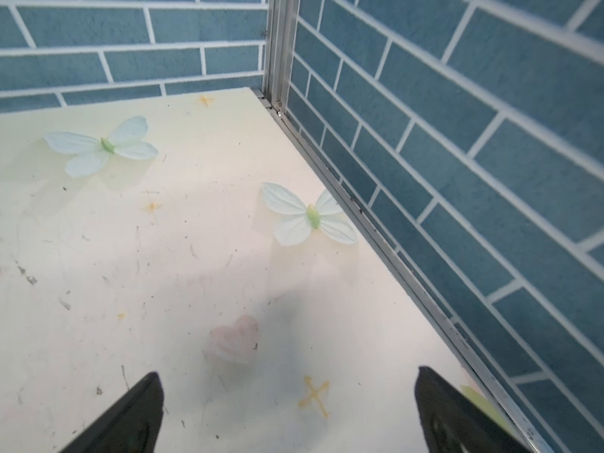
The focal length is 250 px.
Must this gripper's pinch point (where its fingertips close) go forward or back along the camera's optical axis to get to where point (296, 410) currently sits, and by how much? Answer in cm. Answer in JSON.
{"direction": "forward", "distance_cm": 8.2}

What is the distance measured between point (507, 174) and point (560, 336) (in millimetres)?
120

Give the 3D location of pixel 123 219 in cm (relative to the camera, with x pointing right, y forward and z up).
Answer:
(-17.3, 23.2, 0.6)

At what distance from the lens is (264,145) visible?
0.346m

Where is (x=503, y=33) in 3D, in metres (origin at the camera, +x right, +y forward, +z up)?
(0.139, 0.194, 0.126)

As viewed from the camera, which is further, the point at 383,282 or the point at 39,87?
the point at 39,87

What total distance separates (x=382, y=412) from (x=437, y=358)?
0.230 feet

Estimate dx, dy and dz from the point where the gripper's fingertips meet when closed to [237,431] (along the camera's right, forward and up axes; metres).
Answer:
(-0.036, 0.067, -0.073)

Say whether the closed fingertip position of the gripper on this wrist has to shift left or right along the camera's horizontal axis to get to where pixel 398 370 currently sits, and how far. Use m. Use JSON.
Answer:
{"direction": "right", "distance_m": 0.084}

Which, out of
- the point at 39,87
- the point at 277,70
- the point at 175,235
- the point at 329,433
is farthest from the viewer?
the point at 277,70

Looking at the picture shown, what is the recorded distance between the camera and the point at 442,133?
24.7 centimetres

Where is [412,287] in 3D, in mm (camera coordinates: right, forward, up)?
(117, 282, -62)

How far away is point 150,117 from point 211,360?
307mm

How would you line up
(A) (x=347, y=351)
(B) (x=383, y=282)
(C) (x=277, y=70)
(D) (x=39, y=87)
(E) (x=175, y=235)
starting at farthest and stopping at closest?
(C) (x=277, y=70) → (D) (x=39, y=87) → (B) (x=383, y=282) → (E) (x=175, y=235) → (A) (x=347, y=351)

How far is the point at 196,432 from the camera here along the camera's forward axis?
6.09 inches

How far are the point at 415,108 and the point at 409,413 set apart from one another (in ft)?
0.823

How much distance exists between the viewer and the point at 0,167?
23.4 centimetres

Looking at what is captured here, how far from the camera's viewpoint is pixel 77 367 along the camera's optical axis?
0.158 meters

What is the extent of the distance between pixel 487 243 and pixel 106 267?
0.328m

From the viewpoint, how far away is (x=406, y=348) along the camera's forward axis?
0.732ft

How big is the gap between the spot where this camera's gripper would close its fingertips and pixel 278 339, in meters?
0.113

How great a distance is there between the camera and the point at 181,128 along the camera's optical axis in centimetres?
33.2

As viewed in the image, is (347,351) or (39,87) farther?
(39,87)

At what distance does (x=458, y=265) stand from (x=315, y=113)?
0.287 m

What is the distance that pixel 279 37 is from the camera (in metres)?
0.368

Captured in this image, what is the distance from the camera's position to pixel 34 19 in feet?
0.825

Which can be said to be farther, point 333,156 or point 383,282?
point 333,156
